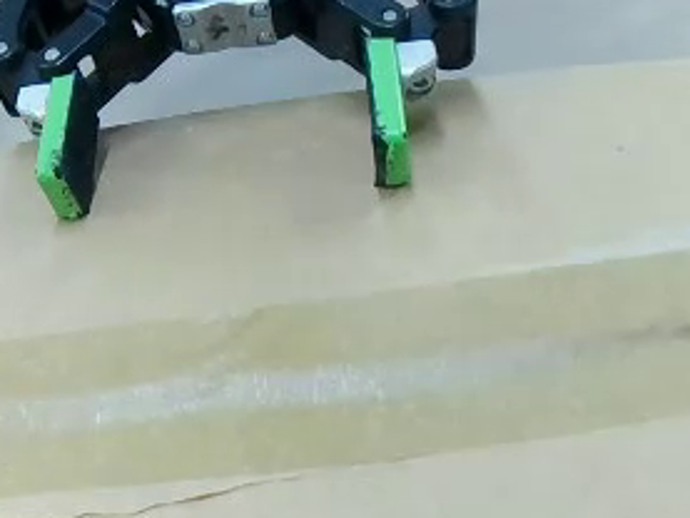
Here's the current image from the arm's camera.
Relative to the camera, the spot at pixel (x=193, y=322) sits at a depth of 21.4 cm.
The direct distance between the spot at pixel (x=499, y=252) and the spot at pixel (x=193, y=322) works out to 7.7 cm.
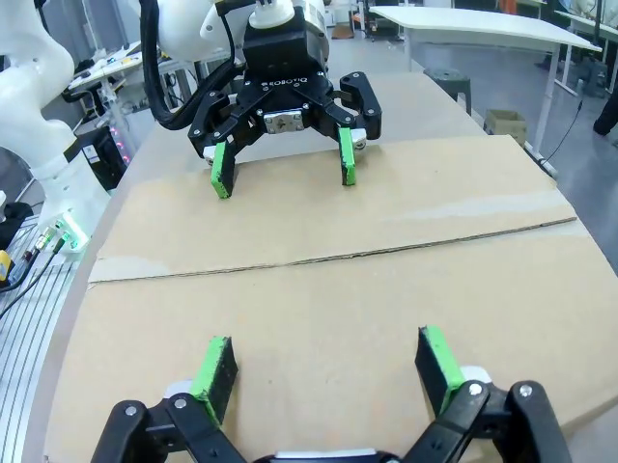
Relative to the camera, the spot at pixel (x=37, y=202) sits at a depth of 216.5 cm.
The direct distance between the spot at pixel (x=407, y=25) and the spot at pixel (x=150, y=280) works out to 136.6 cm.
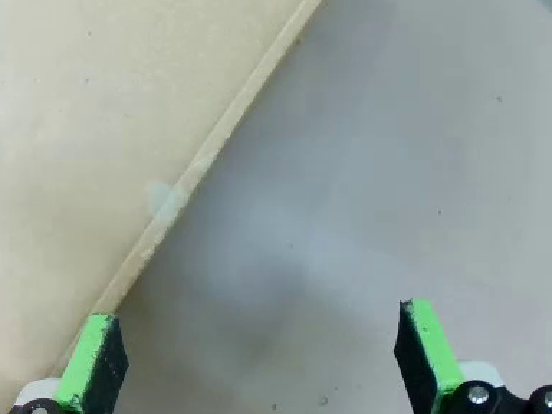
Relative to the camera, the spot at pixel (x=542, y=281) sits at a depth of 29.5 cm.
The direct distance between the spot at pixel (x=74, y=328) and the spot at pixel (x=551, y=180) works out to 29.1 cm.
